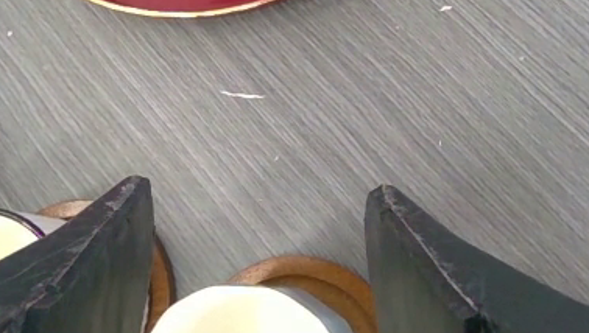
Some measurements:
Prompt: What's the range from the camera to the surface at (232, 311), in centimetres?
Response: 24.9 cm.

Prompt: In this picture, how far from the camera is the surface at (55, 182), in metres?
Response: 0.395 m.

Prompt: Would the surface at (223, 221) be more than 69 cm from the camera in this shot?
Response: No.

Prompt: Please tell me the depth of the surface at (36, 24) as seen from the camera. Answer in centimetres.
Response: 41.4 cm.

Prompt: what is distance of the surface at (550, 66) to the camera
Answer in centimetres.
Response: 35.8 cm.

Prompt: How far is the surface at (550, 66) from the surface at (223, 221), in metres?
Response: 0.195 m.

